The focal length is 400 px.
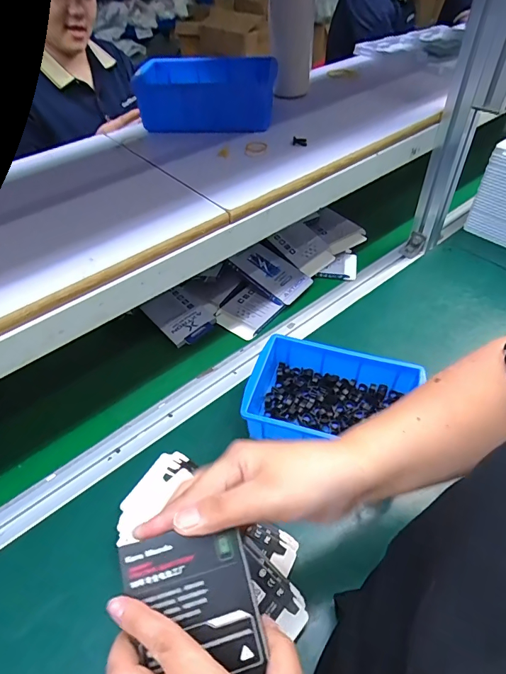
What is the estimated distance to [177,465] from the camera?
456 millimetres

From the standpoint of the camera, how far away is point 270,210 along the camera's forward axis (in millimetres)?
472

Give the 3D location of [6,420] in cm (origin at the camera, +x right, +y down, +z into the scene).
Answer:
(-34.0, 11.6, 55.7)

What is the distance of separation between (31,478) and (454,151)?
81.8 centimetres

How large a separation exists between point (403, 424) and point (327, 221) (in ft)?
1.82

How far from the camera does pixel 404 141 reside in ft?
1.85

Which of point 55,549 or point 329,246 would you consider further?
point 329,246

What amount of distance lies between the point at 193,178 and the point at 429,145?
1.259 ft

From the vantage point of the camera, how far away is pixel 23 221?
0.52m

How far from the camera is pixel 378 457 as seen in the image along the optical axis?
263 mm

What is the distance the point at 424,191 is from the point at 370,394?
1.453 ft

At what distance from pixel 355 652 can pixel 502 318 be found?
54.7 cm

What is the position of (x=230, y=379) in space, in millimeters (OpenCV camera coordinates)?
(-32, 60, 576)

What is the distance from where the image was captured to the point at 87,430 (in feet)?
1.69

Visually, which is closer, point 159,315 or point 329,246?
point 159,315

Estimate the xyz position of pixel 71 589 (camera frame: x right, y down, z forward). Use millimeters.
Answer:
(-176, 245, 391)

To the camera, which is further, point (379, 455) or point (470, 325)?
point (470, 325)

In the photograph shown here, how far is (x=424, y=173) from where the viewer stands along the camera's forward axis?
2.266 ft

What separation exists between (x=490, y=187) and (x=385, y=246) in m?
0.20

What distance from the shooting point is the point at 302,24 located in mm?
608

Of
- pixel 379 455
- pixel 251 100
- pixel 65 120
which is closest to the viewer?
pixel 379 455

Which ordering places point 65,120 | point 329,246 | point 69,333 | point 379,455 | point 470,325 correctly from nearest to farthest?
1. point 379,455
2. point 69,333
3. point 470,325
4. point 329,246
5. point 65,120

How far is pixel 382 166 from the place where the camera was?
1.859ft
